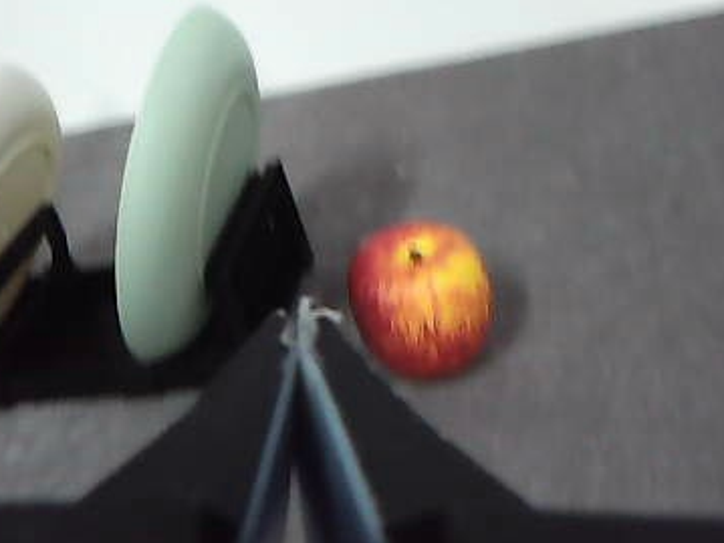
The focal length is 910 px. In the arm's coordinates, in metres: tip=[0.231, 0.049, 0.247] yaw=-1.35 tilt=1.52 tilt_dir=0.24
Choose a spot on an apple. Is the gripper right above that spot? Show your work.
Apple: at (420, 299)
Where the gripper would land: below the image
Offset right in the image: about 0.012 m
Offset up in the image: about 0.248 m
Image right, in the arm's axes = (cos(yaw), sin(yaw)) = (cos(-1.35), sin(-1.35)) = (0.219, -0.976)
Image up, in the arm's axes = (-sin(yaw), cos(yaw)) = (0.976, 0.219)
Move = offset right * image right + offset up * image up = 0.012 * (0.219, -0.976) + 0.248 * (0.976, 0.219) = (0.245, 0.043) m
Target = tip + move = (0.231, 0.049) + (0.245, 0.043) = (0.476, 0.092) m
Length of the move = sqrt(0.245^2 + 0.043^2) = 0.249 m
Lined up (within 0.02 m)? 0.249 >= 0.02, so no
